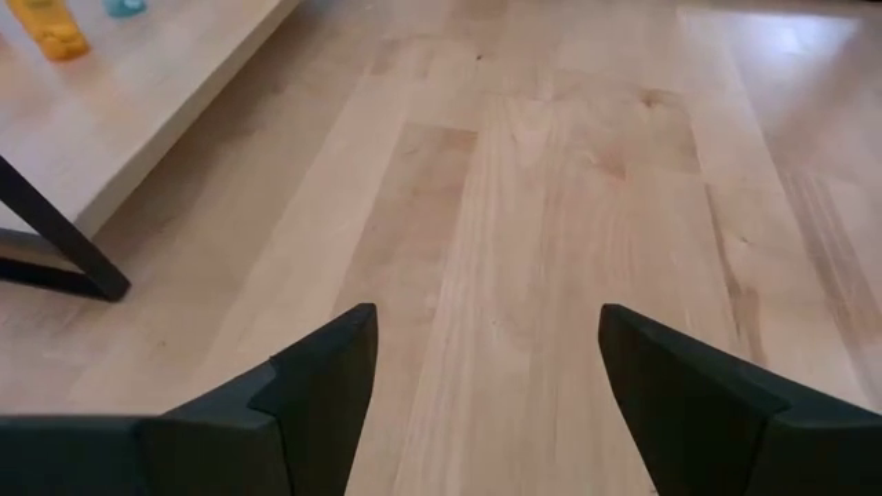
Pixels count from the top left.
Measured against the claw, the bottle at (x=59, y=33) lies left.
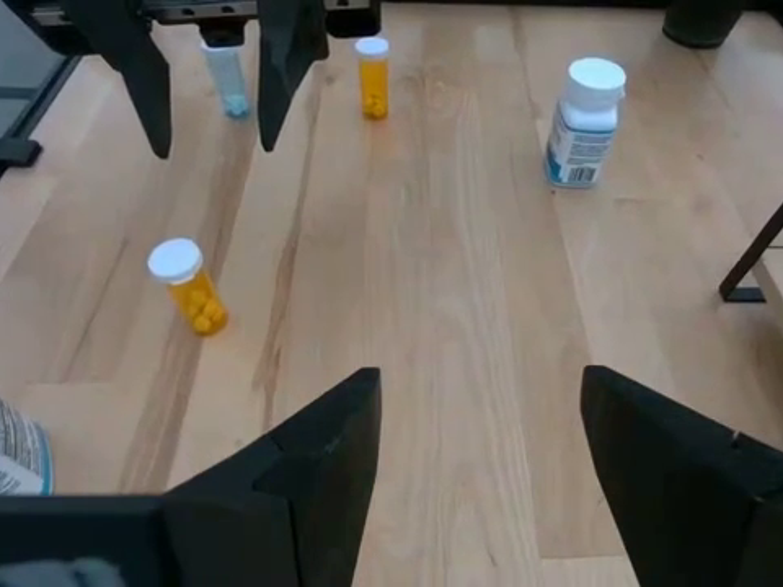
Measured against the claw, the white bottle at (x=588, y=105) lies right.
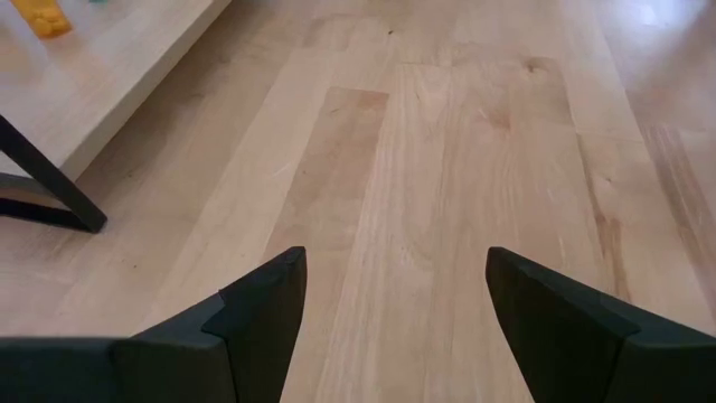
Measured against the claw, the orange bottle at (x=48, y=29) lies left.
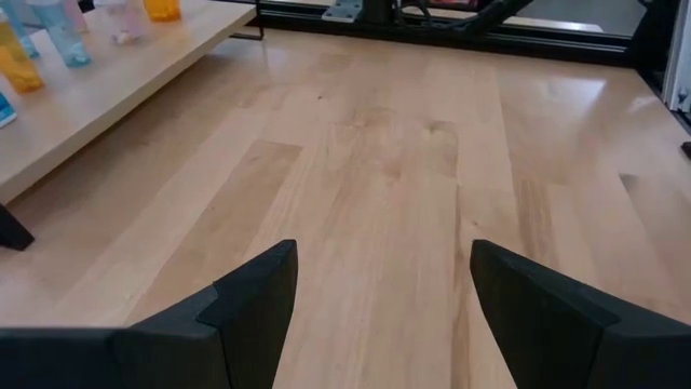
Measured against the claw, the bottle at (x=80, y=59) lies left.
